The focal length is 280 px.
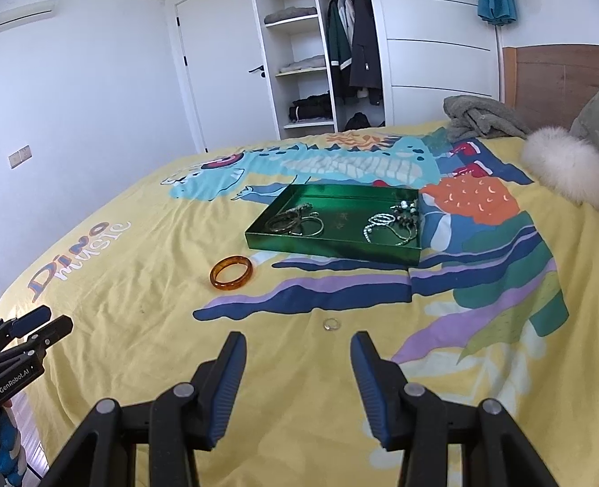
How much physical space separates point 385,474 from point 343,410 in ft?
0.260

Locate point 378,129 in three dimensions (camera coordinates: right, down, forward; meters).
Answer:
(0.379, -0.554, 1.212)

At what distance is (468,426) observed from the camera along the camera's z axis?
56 millimetres

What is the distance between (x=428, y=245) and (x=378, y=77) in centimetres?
138.4

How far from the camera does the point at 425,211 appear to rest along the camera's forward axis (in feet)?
1.600

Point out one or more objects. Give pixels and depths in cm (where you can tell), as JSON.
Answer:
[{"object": "small silver ring", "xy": [332, 323]}, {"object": "tray", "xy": [330, 247], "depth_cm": 43.3}]

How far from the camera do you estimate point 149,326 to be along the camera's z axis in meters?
0.367

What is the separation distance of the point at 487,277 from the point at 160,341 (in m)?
0.480

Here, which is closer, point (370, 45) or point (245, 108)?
point (370, 45)

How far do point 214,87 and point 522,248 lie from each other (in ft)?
8.577

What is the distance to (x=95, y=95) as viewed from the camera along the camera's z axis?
1413 mm

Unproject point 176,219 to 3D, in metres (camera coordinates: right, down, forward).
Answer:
(-0.316, -0.065, 0.656)

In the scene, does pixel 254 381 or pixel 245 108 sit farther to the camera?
pixel 245 108

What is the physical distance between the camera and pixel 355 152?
35.04 inches

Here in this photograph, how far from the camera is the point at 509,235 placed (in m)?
0.350

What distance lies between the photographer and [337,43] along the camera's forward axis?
4.459 feet

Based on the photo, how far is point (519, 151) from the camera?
54.1cm

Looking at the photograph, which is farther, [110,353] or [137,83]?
[137,83]
